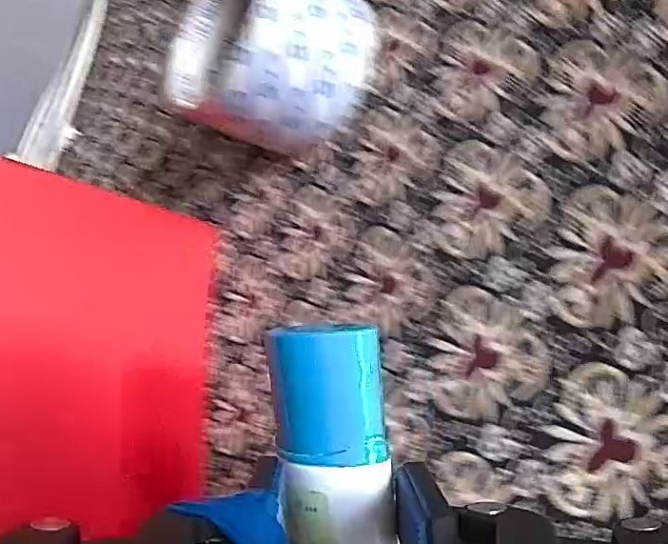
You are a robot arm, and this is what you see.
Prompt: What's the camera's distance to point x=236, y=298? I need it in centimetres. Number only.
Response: 31.0

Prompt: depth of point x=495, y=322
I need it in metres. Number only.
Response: 0.191

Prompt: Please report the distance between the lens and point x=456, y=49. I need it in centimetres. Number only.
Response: 23.6

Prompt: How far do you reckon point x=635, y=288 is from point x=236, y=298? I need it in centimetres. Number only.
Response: 19.0

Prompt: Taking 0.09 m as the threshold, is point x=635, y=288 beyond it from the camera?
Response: yes

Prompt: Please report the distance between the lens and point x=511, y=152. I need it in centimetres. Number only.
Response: 20.3

